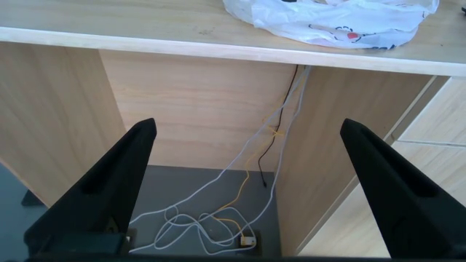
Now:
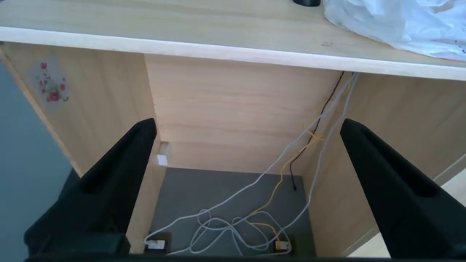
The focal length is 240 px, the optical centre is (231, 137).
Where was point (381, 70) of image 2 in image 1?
[251, 57]
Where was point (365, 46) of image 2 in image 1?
[238, 34]
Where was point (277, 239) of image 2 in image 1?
[242, 235]
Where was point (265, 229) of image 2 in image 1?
[231, 225]
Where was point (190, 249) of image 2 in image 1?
[154, 245]
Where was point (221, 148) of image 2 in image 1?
[188, 144]
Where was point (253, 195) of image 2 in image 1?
[222, 191]
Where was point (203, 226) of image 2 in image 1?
[169, 222]
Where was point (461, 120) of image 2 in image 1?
[374, 111]
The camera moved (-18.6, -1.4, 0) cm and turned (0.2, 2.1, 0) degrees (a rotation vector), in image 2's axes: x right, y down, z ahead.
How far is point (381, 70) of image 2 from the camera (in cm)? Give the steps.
Same point in image 1: (251, 57)
Lens distortion: small
With the camera's turn undone = (251, 57) rotated by (-0.2, -2.1, 0) degrees = (242, 58)
Parallax in x = 242 - 381 = -139 px
Pixels from centre = 242 - 231 = 11 px
Depth = (focal length * move right - pixels from centre * move ahead) / parallax = (240 * (-18.6) - 11 * 0) / (-139) = (-4464 - 0) / (-139) = -4464 / (-139) = 32.1 cm
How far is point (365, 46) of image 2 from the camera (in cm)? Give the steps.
Same point in image 1: (238, 34)
Lens distortion: small
With the camera's turn undone = (238, 34) rotated by (-0.2, -2.1, 0) degrees = (229, 35)
Parallax in x = 229 - 365 = -136 px
Pixels from centre = 229 - 231 = -2 px
Depth = (focal length * move right - pixels from centre * move ahead) / parallax = (240 * (-18.6) - (-2) * 0) / (-136) = (-4464 - 0) / (-136) = -4464 / (-136) = 32.8 cm
